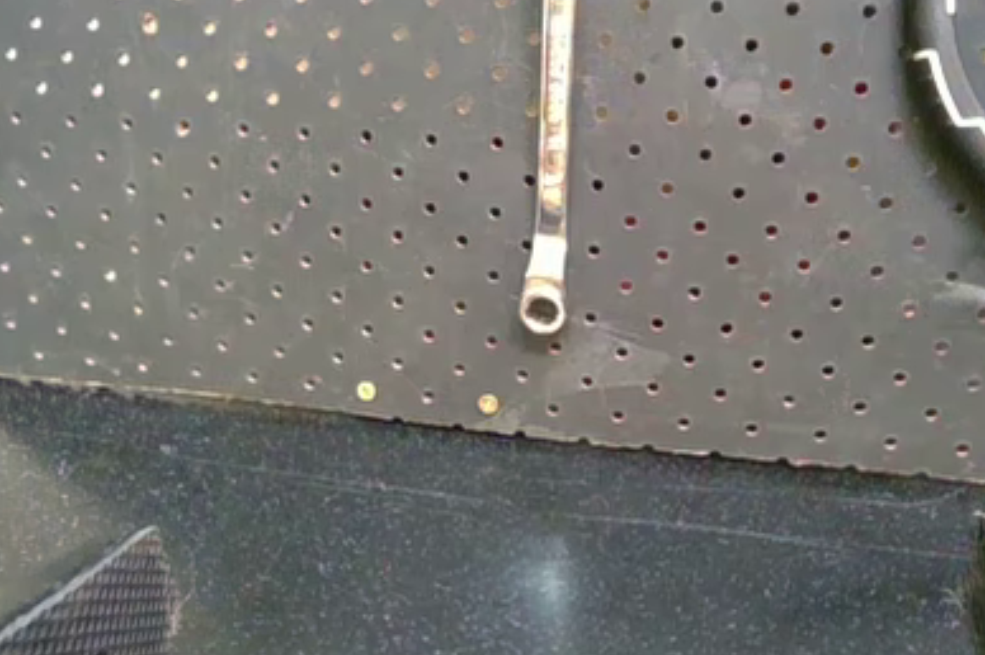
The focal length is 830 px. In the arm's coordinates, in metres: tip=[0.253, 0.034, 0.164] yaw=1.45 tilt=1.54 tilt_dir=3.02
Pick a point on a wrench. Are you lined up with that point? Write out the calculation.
Wrench: pixel (559, 62)
Spot straight below the gripper: below the image
Error right in the image ≈ -0.010 m
Error up in the image ≈ 0.224 m
Image right, in the arm's axes = (cos(yaw), sin(yaw)) = (cos(1.45), sin(1.45)) = (0.121, 0.993)
Image up, in the arm's axes = (-sin(yaw), cos(yaw)) = (-0.993, 0.121)
Move = error right * image right + error up * image up = -0.010 * (0.121, 0.993) + 0.224 * (-0.993, 0.121) = (-0.224, 0.017) m
Target = tip + move = (0.253, 0.034) + (-0.224, 0.017) = (0.029, 0.051) m
Distance to move = sqrt((-0.224)^2 + 0.017^2) = 0.225 m
Lined up (within 0.02 m)? 0.225 >= 0.02, so no
